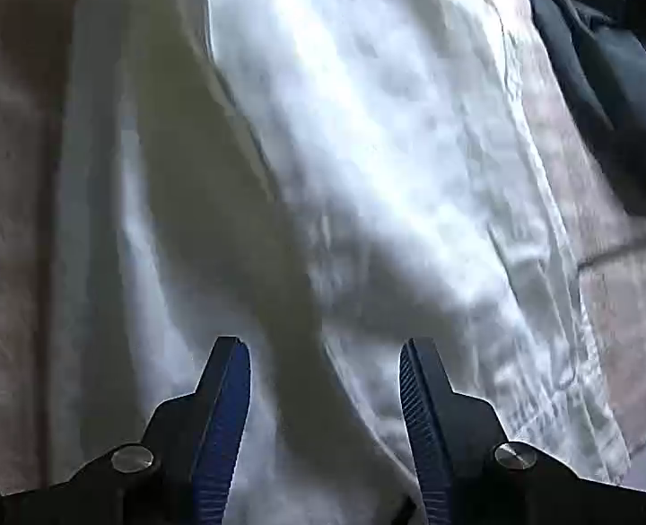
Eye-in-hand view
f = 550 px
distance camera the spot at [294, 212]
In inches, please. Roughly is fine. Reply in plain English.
Roughly 6 inches from the viewpoint.

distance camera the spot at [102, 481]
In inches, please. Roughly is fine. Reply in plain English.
Roughly 3 inches from the viewpoint.

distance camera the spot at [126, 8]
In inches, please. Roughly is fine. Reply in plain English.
Roughly 6 inches from the viewpoint.

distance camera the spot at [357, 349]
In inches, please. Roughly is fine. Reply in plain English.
Roughly 6 inches from the viewpoint.

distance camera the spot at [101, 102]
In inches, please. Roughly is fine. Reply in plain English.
Roughly 5 inches from the viewpoint.

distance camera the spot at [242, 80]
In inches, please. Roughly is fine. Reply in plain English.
Roughly 6 inches from the viewpoint.

